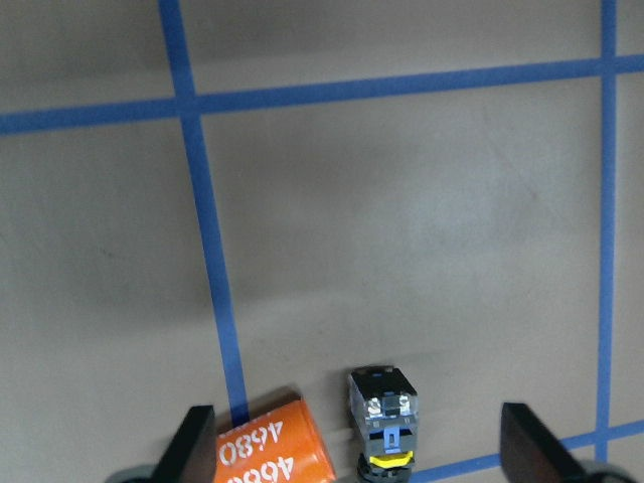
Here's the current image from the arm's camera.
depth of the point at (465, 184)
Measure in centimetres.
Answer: Roughly 26.4 centimetres.
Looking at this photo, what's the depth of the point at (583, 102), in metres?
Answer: Roughly 0.268 metres.
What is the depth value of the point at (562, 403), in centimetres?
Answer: Roughly 30.6 centimetres.
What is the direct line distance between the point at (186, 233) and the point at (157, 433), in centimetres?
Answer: Roughly 11.4 centimetres.
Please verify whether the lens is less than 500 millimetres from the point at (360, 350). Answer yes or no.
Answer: Yes.
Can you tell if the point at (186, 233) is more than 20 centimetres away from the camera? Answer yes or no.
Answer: Yes.
